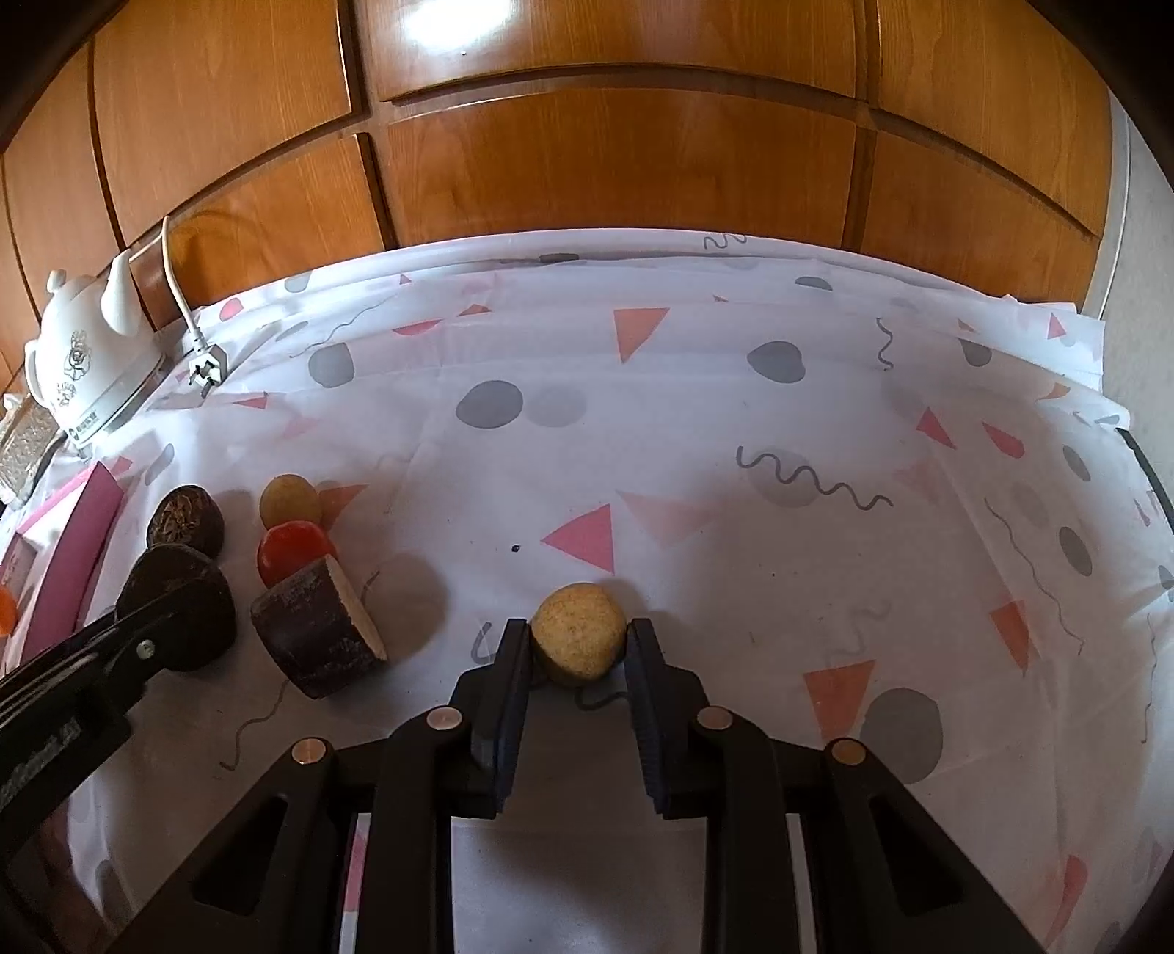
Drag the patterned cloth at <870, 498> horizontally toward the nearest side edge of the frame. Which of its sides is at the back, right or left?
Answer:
left
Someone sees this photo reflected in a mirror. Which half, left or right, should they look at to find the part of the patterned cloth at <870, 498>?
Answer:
left
